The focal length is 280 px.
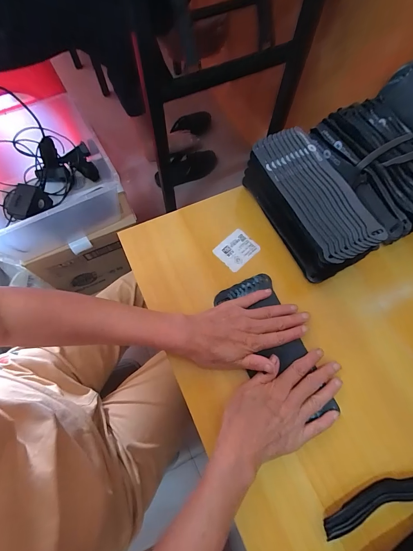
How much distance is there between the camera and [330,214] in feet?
1.165

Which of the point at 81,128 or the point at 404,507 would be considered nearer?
the point at 404,507

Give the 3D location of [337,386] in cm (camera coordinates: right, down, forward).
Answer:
(16.2, 13.6, 34.4)

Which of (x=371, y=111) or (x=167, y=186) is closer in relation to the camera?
(x=371, y=111)

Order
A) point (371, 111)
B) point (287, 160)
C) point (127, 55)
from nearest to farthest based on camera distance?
point (287, 160) → point (371, 111) → point (127, 55)

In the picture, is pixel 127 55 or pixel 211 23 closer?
pixel 127 55

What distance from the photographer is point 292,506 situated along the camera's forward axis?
309mm

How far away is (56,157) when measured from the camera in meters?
0.707

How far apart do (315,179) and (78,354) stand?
0.474 meters

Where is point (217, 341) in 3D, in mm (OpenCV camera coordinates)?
(14, 79, 336)

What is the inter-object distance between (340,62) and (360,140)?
1.286 ft

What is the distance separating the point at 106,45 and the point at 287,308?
83.6cm

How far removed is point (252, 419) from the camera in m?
0.308

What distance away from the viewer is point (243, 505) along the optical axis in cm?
29.9

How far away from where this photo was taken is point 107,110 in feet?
3.830

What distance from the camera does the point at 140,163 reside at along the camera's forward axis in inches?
45.29

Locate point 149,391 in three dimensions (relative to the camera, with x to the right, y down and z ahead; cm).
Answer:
(-9.7, 19.5, 47.0)

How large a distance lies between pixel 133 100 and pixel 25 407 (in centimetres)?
93.8

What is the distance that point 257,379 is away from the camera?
33.7 centimetres

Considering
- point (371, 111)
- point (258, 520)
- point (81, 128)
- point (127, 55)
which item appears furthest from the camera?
point (127, 55)

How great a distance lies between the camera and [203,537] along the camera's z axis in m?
0.257

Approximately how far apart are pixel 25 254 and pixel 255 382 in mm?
562
